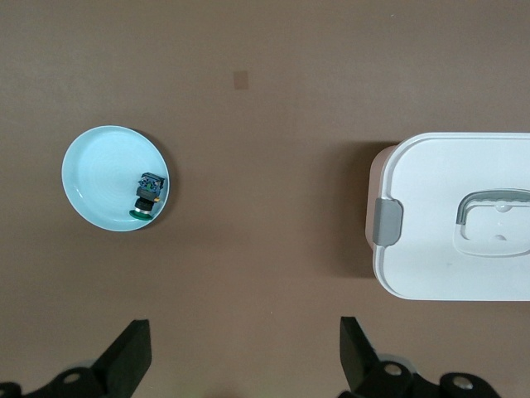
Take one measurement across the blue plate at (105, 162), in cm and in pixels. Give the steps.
True span ≈ 18.4 cm
Edges: (115, 126), (115, 230)
Span in pixels = 230 − 126 = 104 px
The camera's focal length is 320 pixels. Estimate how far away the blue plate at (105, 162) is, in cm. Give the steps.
Depth = focal length × true span ÷ span in pixels = 320 × 18.4 ÷ 104 = 56.6 cm
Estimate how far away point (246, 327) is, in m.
0.64
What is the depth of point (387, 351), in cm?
65.5
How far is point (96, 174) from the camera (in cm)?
56.9
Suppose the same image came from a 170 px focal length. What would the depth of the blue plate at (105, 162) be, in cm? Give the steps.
Depth = focal length × true span ÷ span in pixels = 170 × 18.4 ÷ 104 = 30.1 cm
